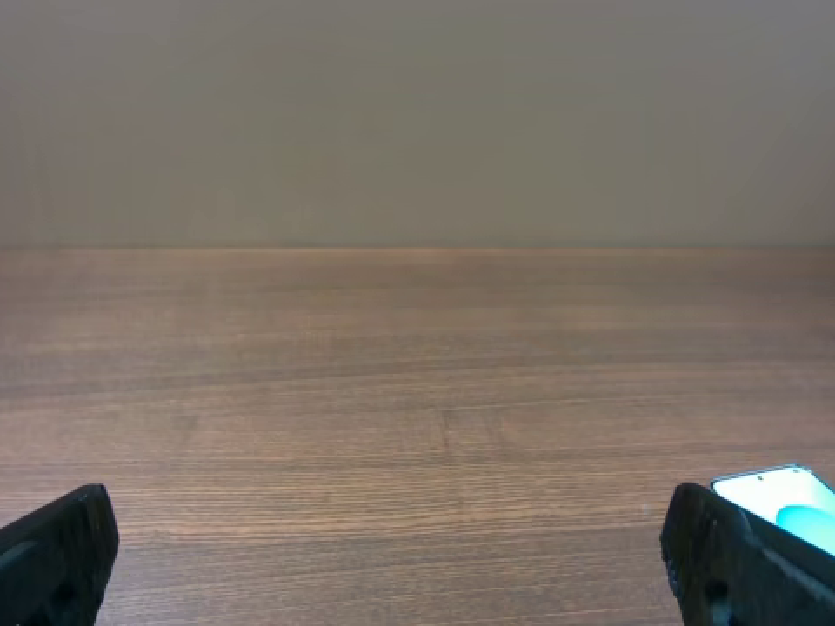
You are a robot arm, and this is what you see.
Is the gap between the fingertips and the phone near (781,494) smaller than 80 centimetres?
yes
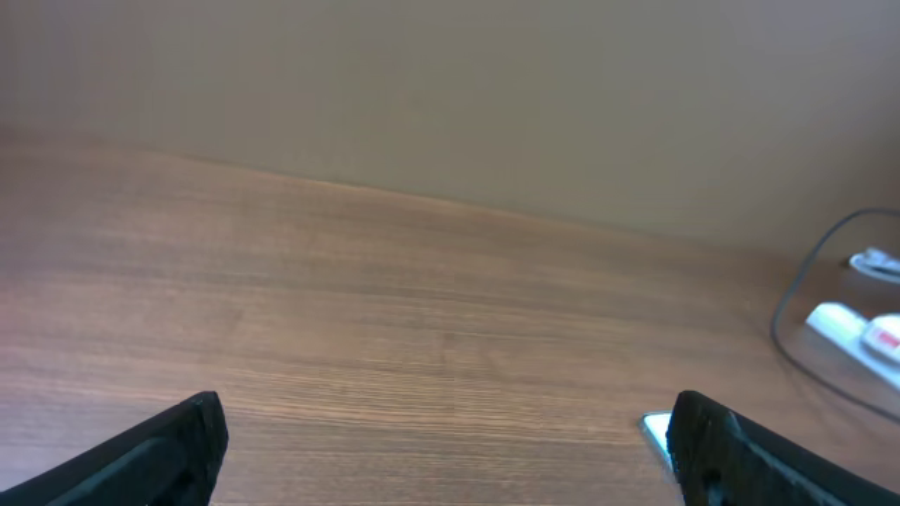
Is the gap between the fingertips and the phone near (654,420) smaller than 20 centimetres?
no
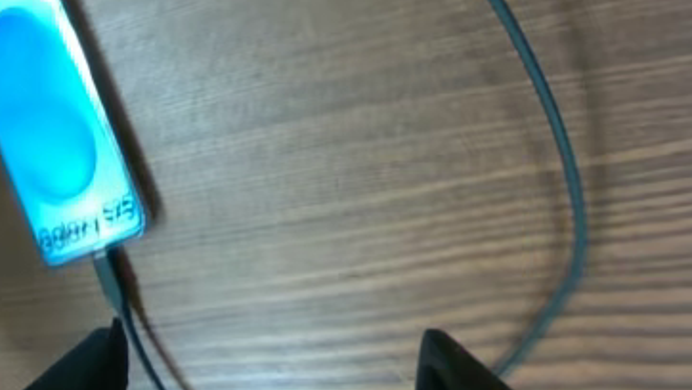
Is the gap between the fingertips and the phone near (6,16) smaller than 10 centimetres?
no
